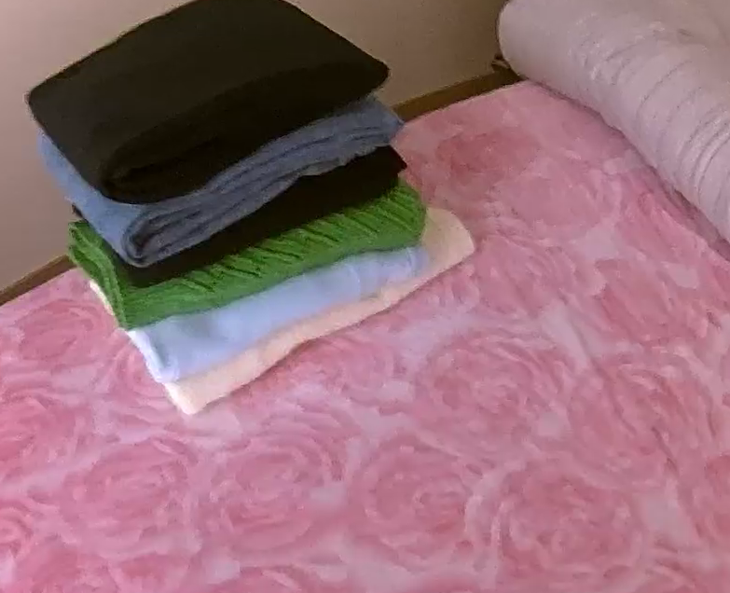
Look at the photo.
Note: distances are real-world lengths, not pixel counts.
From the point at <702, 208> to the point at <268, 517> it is 21.2 inches.
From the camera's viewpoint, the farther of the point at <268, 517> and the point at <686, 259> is the point at <686, 259>.
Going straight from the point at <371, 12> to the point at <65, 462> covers 57.1 inches.
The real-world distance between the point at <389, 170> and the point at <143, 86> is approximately 8.5 inches.
